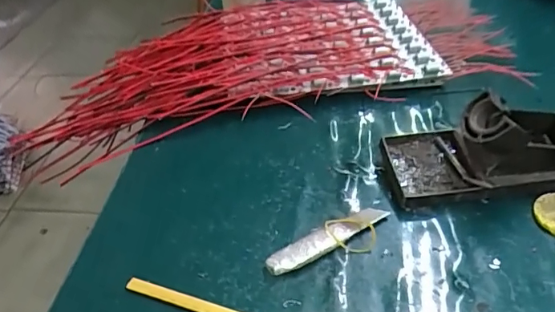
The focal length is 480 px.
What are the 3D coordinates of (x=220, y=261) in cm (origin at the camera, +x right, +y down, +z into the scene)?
(-4.3, 8.0, 35.9)

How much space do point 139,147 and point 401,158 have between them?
9.97 inches

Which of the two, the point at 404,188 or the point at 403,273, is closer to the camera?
the point at 403,273

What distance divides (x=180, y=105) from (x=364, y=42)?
9.10 inches

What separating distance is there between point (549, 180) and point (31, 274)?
131.7 centimetres

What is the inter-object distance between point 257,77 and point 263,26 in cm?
16.0

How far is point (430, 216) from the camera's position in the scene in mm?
390

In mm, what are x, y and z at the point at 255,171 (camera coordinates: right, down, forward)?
(-21, 14, 443)

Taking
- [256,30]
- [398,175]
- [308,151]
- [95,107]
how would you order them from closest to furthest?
[398,175] < [308,151] < [95,107] < [256,30]

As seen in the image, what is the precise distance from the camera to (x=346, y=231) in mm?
370

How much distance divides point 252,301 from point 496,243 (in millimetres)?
185

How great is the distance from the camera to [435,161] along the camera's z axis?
41.9cm

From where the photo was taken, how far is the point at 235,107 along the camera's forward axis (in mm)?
501

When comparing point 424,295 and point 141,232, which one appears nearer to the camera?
point 424,295

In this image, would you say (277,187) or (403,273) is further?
(277,187)

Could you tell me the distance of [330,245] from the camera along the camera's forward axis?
0.360 metres

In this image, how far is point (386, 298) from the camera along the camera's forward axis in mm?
332

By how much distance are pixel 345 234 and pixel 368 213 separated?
0.031 m

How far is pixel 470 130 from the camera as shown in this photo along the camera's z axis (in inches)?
14.92

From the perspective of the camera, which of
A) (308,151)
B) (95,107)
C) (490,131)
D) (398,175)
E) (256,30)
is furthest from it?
(256,30)

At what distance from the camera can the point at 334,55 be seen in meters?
0.533

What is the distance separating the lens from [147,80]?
0.535 meters

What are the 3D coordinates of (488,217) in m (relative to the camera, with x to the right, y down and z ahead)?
(0.165, 0.048, 0.384)
